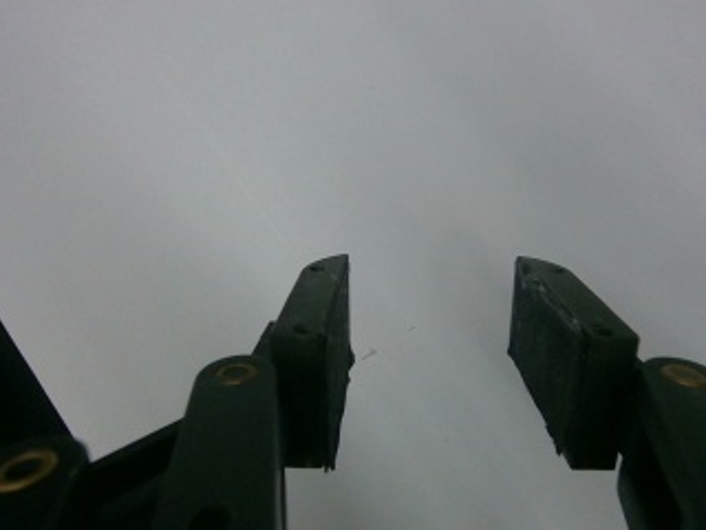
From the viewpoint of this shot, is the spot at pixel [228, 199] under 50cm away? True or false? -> true
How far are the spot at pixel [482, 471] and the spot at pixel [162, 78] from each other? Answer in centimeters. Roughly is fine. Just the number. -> 21
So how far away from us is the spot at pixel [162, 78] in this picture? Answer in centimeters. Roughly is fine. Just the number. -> 21
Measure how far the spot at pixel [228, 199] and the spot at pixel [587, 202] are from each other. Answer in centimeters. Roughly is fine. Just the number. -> 14
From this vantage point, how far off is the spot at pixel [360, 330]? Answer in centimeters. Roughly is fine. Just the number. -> 18
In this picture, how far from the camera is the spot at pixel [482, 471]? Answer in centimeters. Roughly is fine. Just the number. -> 17
